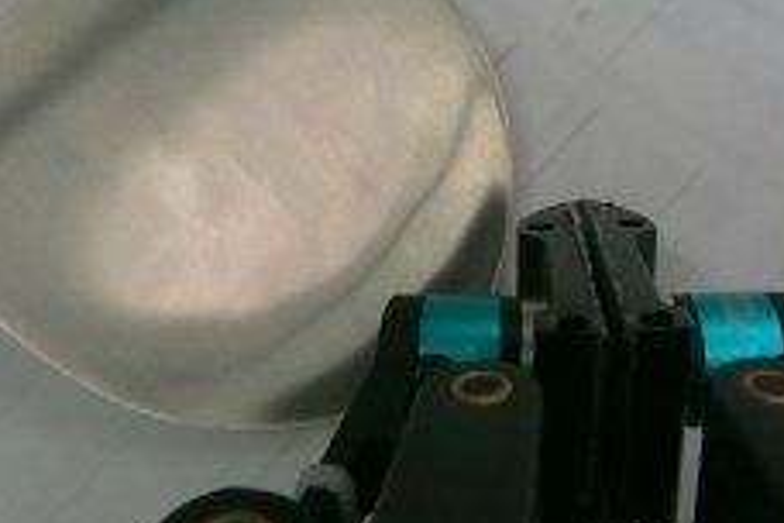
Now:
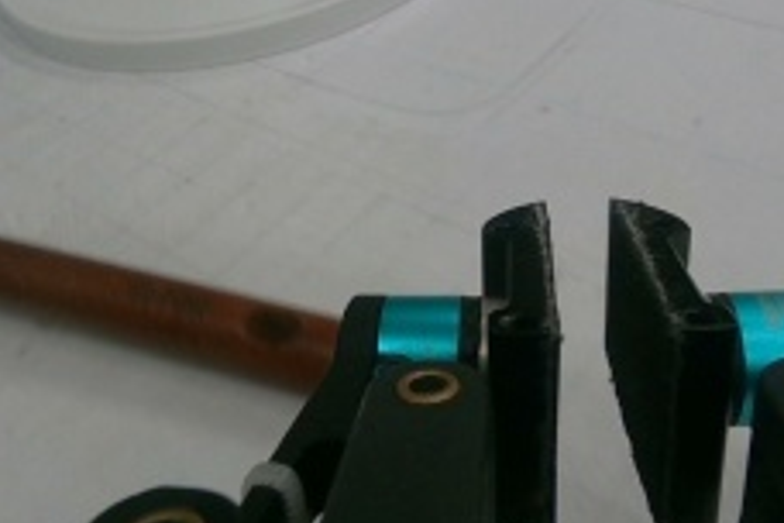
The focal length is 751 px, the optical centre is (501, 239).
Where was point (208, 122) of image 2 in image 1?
[515, 59]
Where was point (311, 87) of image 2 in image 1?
out of view
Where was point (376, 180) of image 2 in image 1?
out of view
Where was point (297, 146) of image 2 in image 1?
[708, 156]
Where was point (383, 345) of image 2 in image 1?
on the gripper
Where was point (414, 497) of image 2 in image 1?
on the gripper
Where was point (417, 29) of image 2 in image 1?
out of view
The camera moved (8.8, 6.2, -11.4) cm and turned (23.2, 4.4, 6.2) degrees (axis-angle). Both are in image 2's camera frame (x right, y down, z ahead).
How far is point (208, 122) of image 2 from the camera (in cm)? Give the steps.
In image 1: (515, 59)
Lens distortion: small
Without the rotation = (515, 59) rotated by (-23.2, -4.4, -6.2) degrees = (454, 370)
Parallax in y = 370 − 122 = 248 px
Pixels from centre = 370 − 239 = 131 px
Depth = (focal length × move down − pixels from centre × move ahead) ÷ parallax = (751 × 6.2 − 131 × (-11.4)) ÷ 248 = (4656.2 − (-1493.4)) ÷ 248 = 6149.6 ÷ 248 = 24.8 cm
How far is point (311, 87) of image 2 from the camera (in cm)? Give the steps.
In image 1: out of view, so can't triangulate
Depth by eye ≈ 25.5 cm
